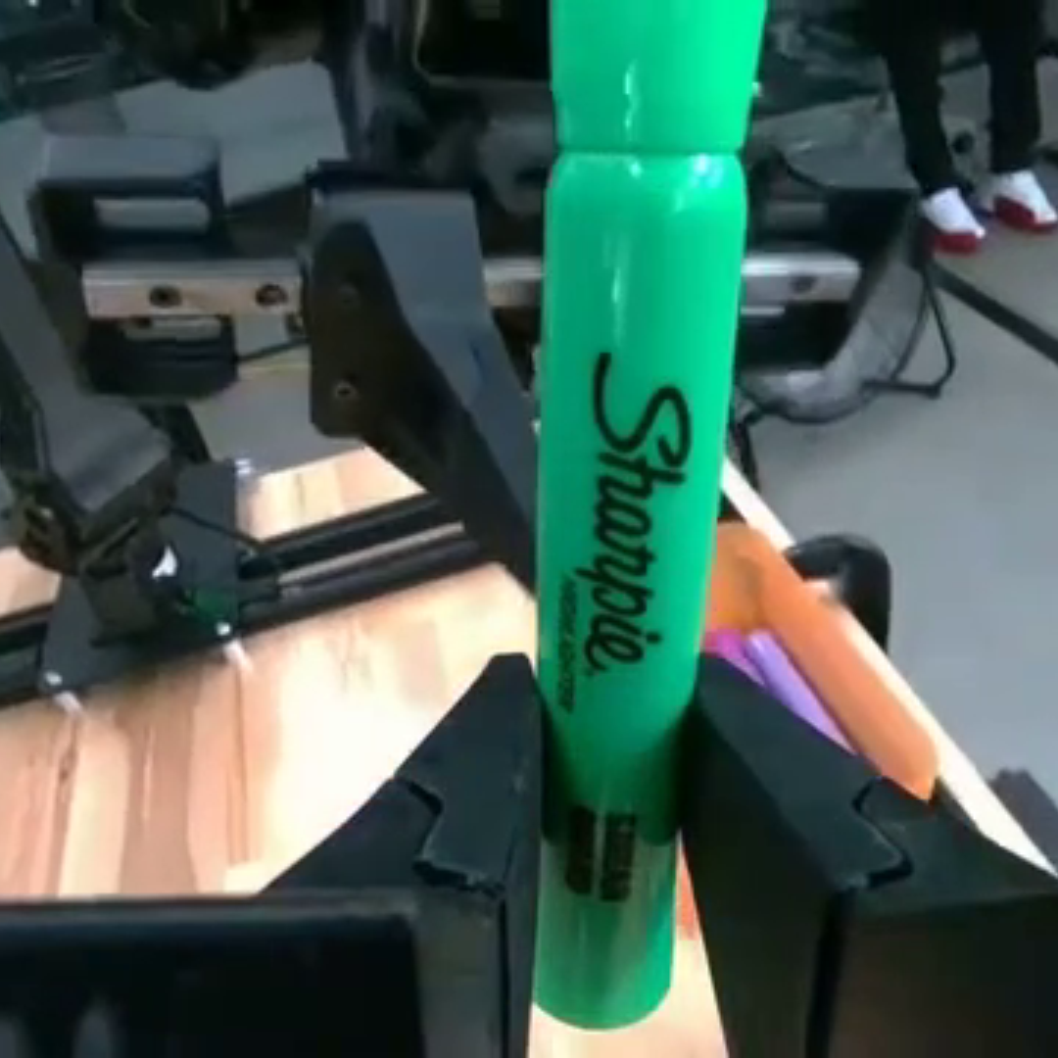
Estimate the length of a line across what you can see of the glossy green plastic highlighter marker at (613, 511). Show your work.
Actual size ≈ 1.6 cm
Opposite edges: (534, 509), (720, 515)
Size in pixels = √((720 - 534)² + (515 - 509)²) = 186 px
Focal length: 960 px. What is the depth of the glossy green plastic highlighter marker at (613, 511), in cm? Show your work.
Depth = focal length × actual size / size in pixels = 960 × 1.6 / 186 = 8.3 cm
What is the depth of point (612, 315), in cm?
7.5
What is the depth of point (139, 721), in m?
0.575
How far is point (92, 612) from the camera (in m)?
0.614
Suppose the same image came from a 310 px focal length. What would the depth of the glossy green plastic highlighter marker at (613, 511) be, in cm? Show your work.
Depth = focal length × actual size / size in pixels = 310 × 1.6 / 186 = 2.7 cm
